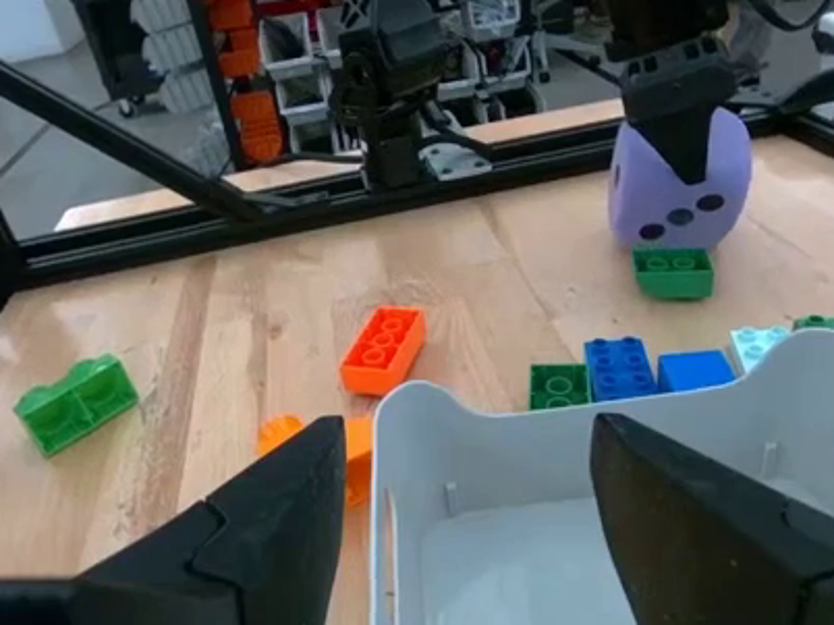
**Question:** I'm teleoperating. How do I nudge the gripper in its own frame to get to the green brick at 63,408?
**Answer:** 0.213 m to the left, 0.130 m down, 0.259 m forward

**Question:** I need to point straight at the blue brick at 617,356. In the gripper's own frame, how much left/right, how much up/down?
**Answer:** 0.102 m to the right, 0.083 m down

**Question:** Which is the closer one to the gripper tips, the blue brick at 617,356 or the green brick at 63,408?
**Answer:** the blue brick

